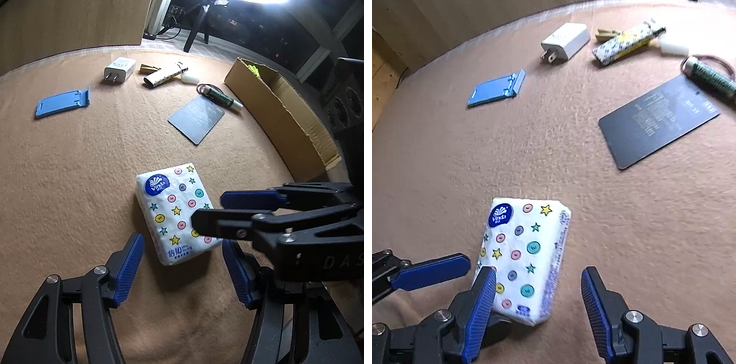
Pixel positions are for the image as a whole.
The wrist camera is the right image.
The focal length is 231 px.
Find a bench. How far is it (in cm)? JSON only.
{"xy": [666, 223], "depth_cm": 13.1}
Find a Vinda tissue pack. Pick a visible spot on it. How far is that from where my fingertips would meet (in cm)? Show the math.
Where the fingertips would meet: at (539, 276), depth ~ 12.9 cm
Vinda tissue pack: at (525, 257), depth ~ 13.8 cm
Forward = object depth - fingertip depth = 13.8 - 12.9 = 0.9 cm
Right of the fingertips ~ -0.8 cm
Down from the fingertips ~ -1.0 cm
Straight-line distance = sqrt(forward**2 + right**2 + down**2) = sqrt(0.9**2 + (-0.8)**2 + (-1.0)**2) = 1.6 cm
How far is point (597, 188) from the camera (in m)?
0.159
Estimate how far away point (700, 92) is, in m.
0.135
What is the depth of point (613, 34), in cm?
18.0
